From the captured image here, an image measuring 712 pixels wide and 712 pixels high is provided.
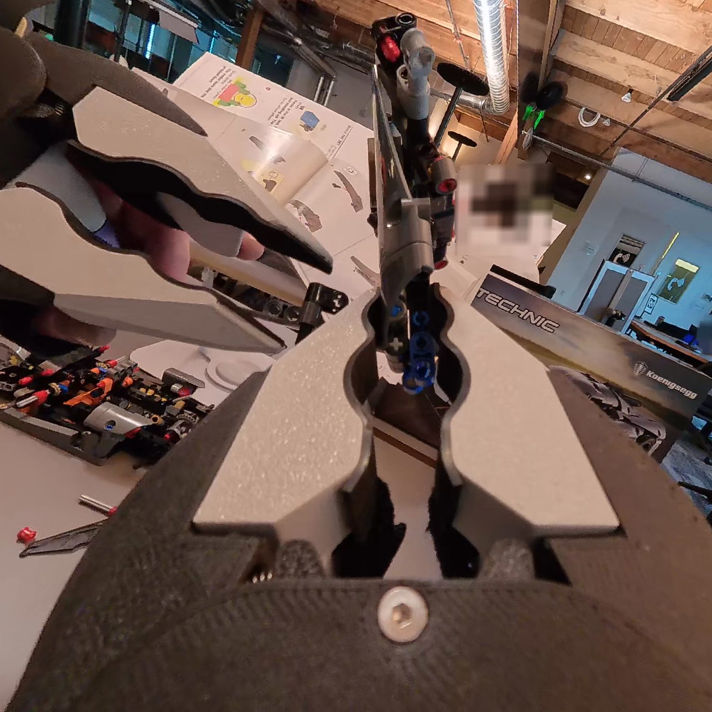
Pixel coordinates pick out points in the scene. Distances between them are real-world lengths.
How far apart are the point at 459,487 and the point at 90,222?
17.8 centimetres

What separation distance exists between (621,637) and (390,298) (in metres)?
0.09

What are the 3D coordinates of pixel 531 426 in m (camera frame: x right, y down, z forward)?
(0.035, 0.013, 0.077)

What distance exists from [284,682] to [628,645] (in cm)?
3.8

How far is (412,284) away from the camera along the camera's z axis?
0.399ft

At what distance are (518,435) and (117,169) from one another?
157 mm

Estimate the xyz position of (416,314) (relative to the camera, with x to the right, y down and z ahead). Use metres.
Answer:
(0.020, -0.013, 0.124)

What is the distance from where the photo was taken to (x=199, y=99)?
0.54 metres

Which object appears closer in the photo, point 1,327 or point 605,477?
point 605,477

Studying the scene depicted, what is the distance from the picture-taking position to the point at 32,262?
0.439 ft

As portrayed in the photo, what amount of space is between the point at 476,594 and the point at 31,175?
190 millimetres

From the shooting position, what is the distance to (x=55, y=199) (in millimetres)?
141

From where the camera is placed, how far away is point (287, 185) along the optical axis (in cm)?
50.1

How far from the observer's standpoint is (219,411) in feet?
0.29

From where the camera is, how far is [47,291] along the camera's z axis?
132 millimetres

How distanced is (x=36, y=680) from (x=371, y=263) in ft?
1.55

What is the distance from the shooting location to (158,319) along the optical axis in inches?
5.37

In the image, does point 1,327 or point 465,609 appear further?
point 1,327

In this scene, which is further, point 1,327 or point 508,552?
point 1,327

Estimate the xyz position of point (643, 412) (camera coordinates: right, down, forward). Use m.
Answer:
(0.384, 0.074, 0.508)

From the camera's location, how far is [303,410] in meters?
0.09
